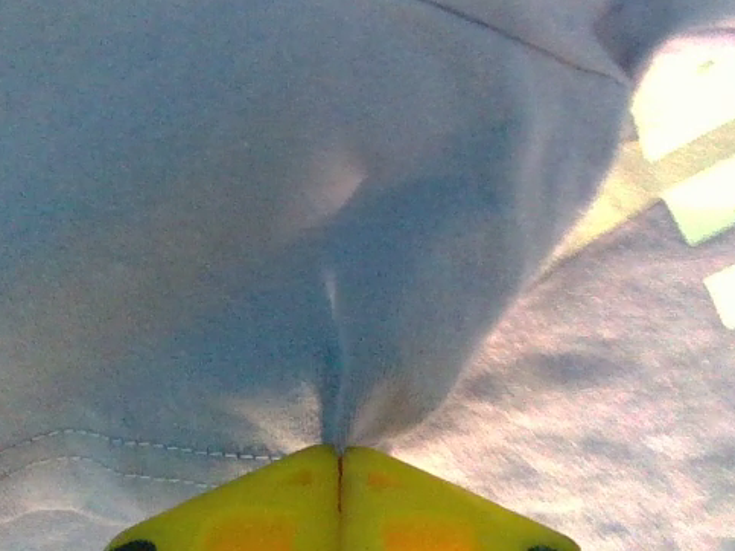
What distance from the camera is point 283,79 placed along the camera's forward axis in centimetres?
9.9

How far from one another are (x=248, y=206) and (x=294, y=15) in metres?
0.033

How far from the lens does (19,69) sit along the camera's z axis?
98 mm

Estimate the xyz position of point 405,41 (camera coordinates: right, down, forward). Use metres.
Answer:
(0.006, -0.039, 0.098)

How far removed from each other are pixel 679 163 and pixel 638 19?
25 mm

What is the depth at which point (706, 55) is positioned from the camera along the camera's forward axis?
9.9 centimetres

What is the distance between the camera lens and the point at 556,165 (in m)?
0.102

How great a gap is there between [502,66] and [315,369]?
61 millimetres

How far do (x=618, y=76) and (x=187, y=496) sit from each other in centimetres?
10.8

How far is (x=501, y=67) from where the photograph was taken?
0.322 ft

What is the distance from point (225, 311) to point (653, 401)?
8.0 centimetres

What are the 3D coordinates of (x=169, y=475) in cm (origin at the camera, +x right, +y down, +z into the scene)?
(-3.8, 3.8, 11.1)

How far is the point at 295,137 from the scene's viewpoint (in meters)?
0.101

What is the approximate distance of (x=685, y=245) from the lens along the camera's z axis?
4.17 inches

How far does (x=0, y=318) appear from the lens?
0.349ft

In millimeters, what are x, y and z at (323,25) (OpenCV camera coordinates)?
(-7, -42, 97)

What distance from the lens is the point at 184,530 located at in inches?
2.57
